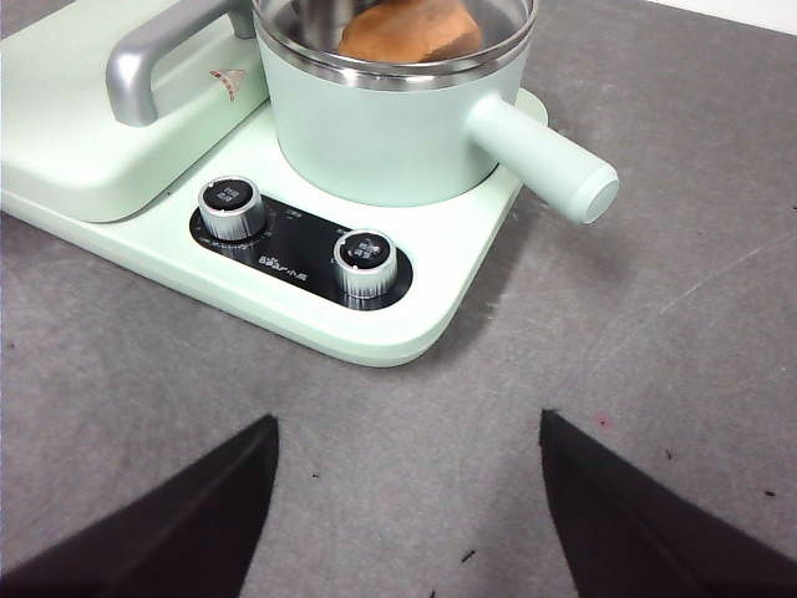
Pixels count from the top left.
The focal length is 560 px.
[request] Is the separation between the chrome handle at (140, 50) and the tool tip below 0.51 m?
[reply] Yes.
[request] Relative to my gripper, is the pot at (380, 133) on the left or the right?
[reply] Left.
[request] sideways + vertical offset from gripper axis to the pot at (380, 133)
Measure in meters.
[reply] 0.015 m to the left; 0.045 m up.
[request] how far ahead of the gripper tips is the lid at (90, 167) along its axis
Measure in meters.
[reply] 0.204 m.
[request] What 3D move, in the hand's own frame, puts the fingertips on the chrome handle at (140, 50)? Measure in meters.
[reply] 0.146 m to the left; 0.086 m up; 0.231 m forward.
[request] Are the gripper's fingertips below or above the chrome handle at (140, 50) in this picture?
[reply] Below.
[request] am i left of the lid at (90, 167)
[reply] No.
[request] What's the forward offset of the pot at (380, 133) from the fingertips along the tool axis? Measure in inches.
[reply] 8.1 in.
